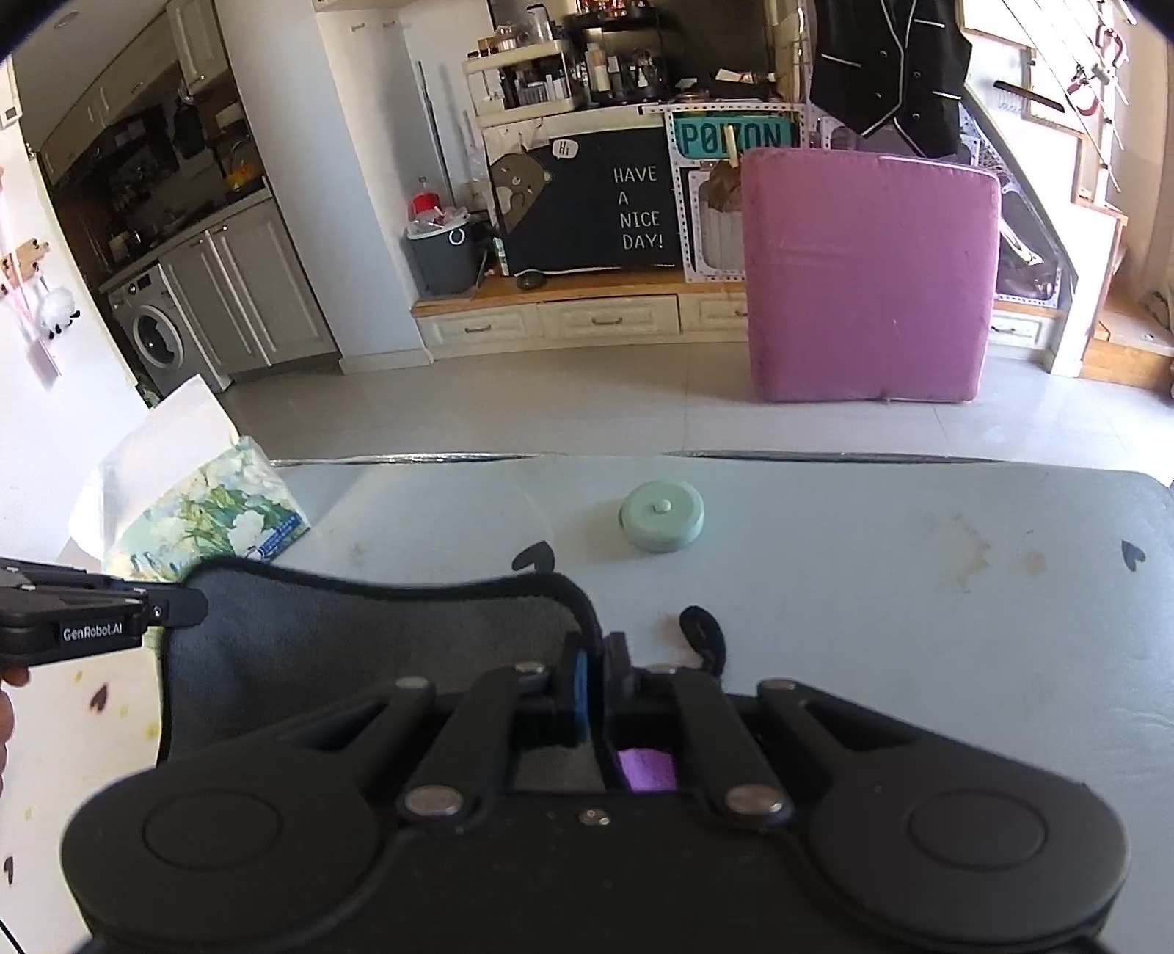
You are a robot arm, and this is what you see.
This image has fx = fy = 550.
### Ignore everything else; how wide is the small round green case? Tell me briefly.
Around 5.2 cm, I'd say.

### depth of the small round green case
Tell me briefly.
The camera is 32.6 cm from the small round green case.

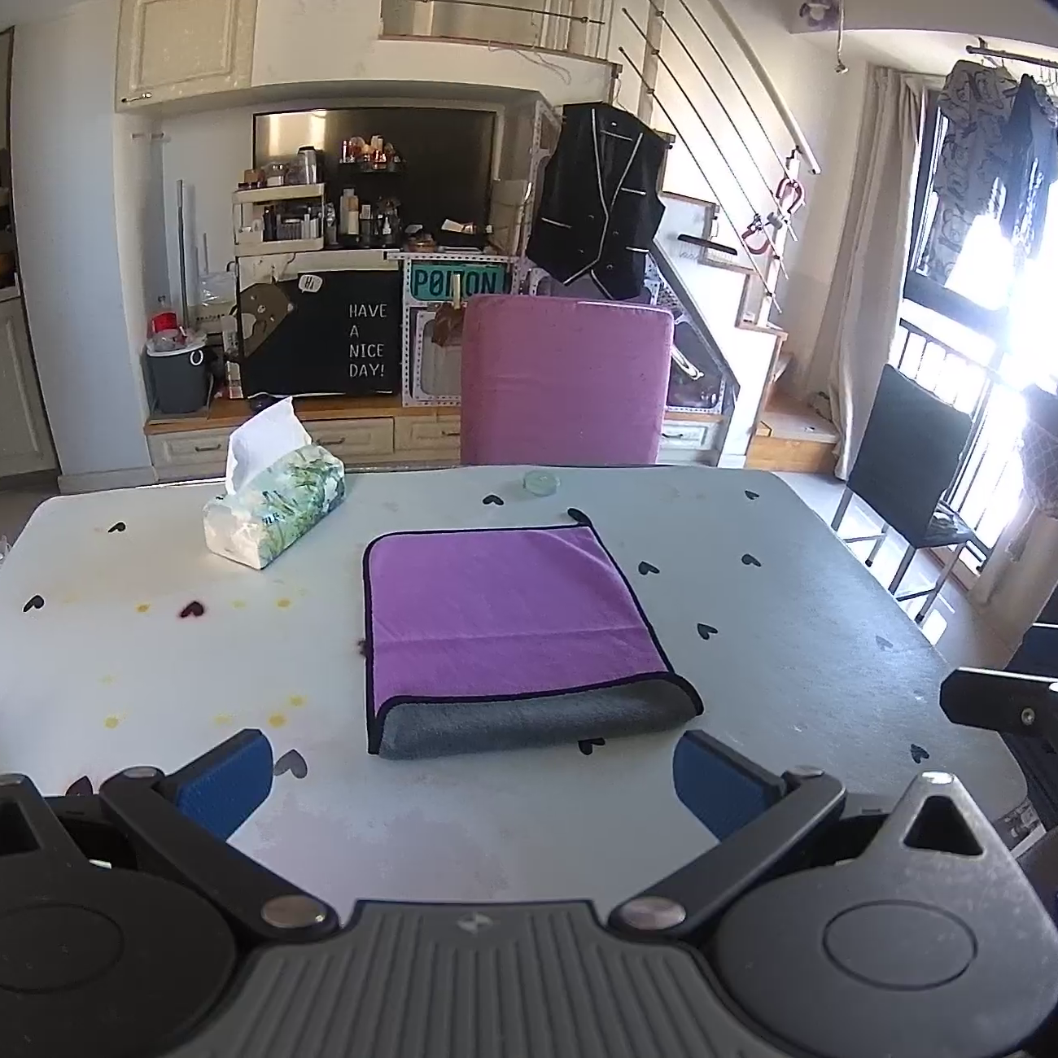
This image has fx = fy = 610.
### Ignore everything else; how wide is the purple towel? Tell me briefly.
Around 29.9 cm, I'd say.

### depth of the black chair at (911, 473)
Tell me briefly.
The camera is 149.5 cm from the black chair at (911, 473).

